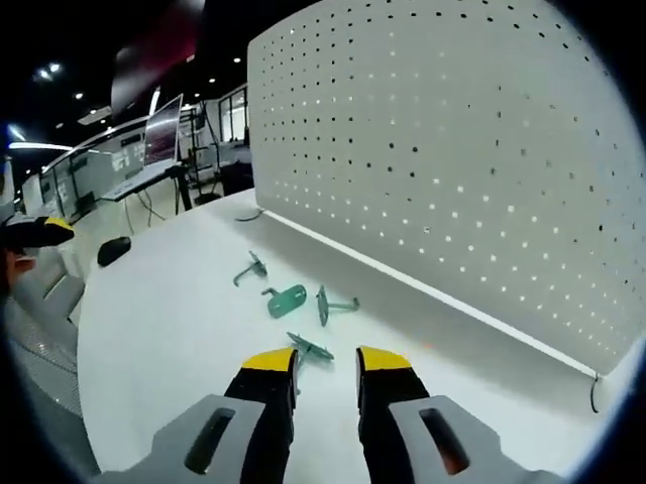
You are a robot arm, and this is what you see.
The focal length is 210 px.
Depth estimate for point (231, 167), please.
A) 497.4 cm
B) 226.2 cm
B) 226.2 cm
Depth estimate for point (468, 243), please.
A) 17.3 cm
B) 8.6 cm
A) 17.3 cm
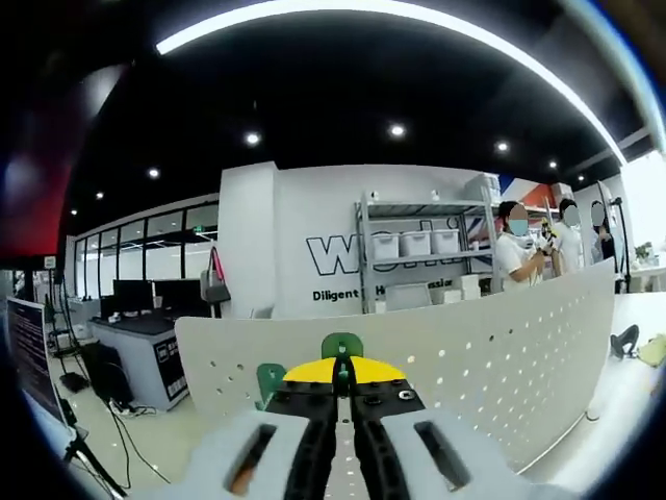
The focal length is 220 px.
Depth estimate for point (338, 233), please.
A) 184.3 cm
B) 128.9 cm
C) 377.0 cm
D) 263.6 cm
D) 263.6 cm
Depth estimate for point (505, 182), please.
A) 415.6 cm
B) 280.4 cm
B) 280.4 cm
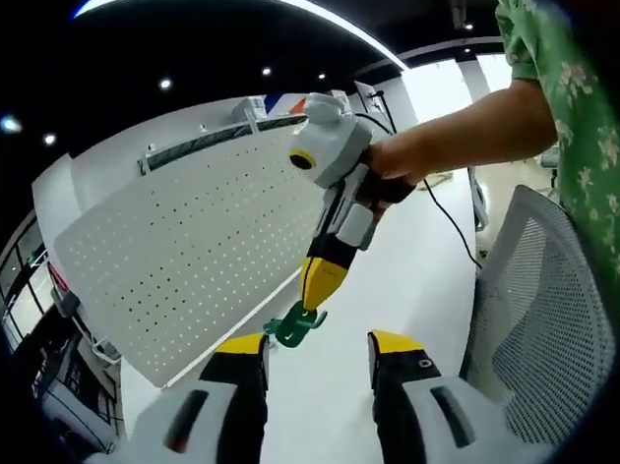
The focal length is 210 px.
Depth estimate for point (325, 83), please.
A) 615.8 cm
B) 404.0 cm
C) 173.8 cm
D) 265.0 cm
B) 404.0 cm
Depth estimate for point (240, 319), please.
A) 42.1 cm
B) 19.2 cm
A) 42.1 cm
